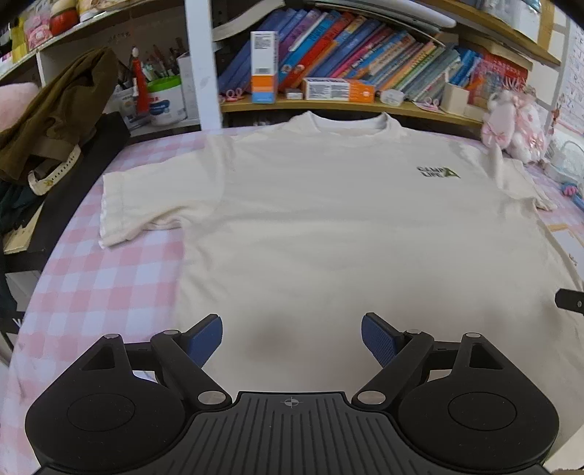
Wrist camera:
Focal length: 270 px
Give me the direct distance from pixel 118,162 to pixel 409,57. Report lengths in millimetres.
It comes to 654 mm.
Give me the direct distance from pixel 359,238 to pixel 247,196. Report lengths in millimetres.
It comes to 140 mm.
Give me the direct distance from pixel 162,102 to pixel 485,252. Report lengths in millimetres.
It comes to 616 mm.
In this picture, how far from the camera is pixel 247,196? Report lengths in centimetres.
Approximately 32.0 cm.
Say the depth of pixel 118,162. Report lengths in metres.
I'd estimate 0.408 m.
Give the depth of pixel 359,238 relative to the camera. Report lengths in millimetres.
The camera is 274 mm from pixel 359,238.
